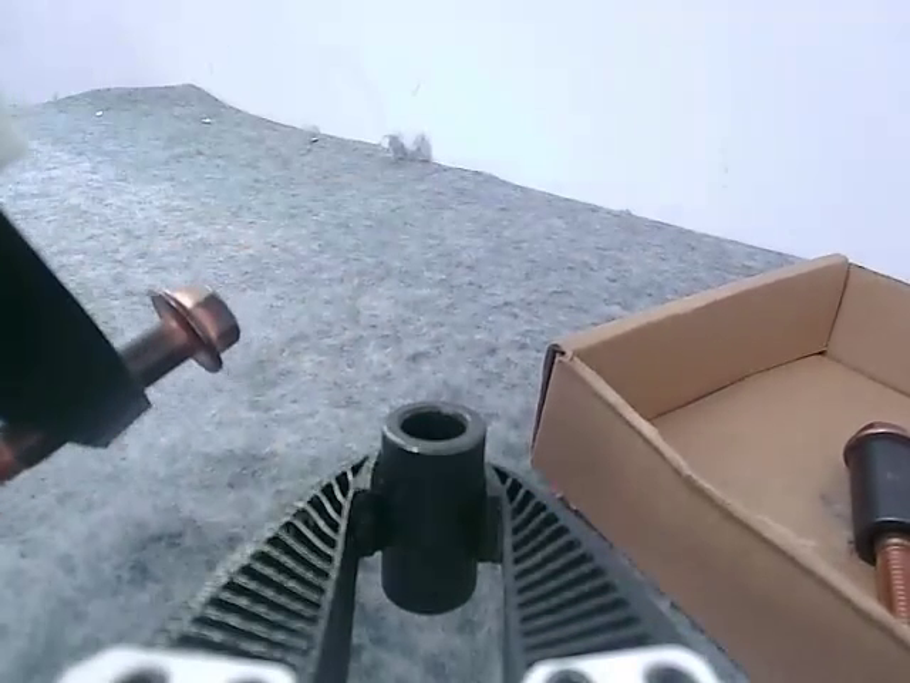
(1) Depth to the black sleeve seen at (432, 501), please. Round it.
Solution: 4 in
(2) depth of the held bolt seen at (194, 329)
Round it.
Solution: 5 in
